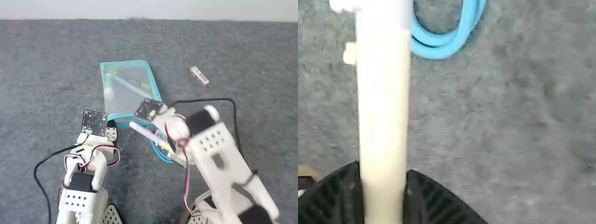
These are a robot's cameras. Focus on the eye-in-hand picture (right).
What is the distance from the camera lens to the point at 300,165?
0.732 ft

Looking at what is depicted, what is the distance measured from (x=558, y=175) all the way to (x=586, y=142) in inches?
0.91

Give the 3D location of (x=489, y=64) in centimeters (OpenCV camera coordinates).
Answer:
(2.1, -2.3, 20.5)

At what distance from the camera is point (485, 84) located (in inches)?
8.24

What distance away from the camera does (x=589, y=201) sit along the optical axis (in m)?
0.243

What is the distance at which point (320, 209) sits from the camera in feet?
0.347

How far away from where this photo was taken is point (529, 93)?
0.699 feet

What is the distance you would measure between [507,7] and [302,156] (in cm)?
12.9

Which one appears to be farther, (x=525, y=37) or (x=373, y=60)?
(x=525, y=37)

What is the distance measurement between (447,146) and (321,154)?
6.7 centimetres

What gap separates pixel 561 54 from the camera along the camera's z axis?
0.206m

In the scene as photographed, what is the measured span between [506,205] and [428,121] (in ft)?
0.226

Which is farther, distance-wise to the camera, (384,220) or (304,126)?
(304,126)

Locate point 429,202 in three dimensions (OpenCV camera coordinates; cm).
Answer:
(-0.5, 2.5, 11.7)

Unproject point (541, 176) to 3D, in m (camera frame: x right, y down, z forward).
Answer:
(0.051, 0.035, 0.234)

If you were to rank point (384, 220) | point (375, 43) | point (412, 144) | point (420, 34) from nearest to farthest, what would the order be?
point (375, 43) < point (384, 220) < point (420, 34) < point (412, 144)

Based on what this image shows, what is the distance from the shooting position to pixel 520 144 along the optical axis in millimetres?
224

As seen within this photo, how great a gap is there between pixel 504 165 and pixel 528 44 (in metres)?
0.067

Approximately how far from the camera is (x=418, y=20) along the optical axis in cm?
19.3

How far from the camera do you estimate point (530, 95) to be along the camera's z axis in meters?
0.213

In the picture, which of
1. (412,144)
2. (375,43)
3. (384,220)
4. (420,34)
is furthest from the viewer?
(412,144)

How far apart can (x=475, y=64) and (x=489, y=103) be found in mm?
23

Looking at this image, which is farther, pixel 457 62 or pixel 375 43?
pixel 457 62
